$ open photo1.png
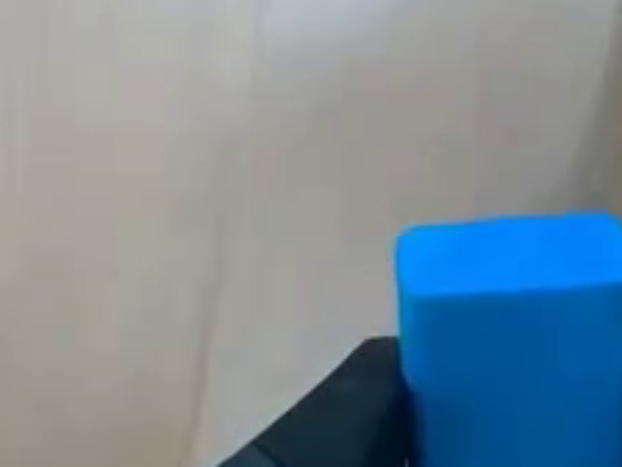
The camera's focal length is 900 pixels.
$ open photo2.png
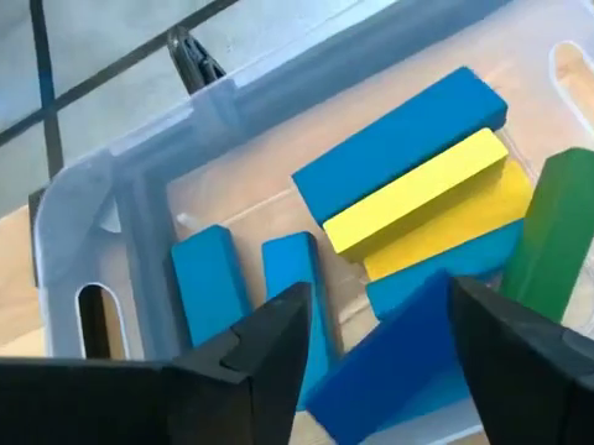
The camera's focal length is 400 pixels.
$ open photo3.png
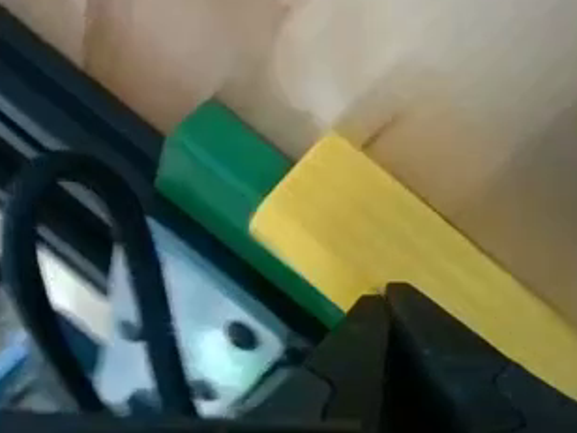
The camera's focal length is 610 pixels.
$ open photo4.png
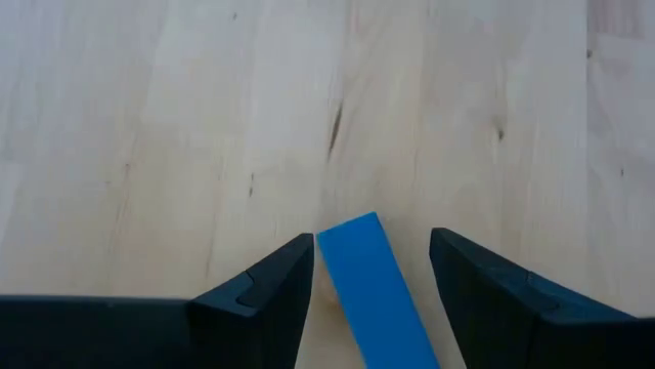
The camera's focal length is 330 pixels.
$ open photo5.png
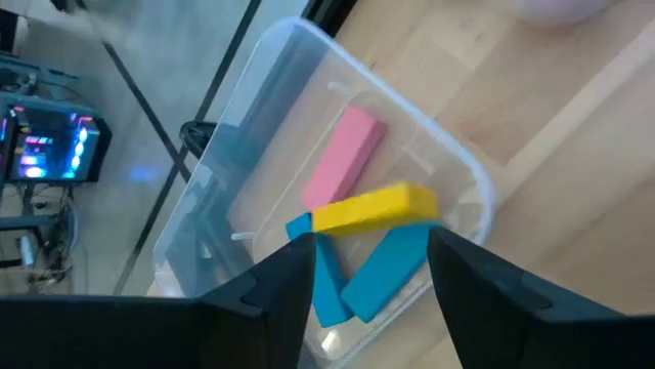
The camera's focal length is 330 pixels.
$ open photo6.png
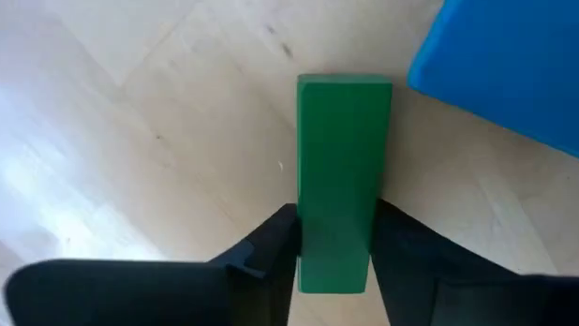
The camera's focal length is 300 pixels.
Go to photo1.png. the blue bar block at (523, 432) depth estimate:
9.1cm
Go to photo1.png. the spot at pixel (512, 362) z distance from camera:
8.8cm
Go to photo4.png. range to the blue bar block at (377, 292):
14.8cm
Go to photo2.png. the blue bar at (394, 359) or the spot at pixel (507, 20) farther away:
the spot at pixel (507, 20)
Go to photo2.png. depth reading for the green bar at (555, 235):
11.8cm
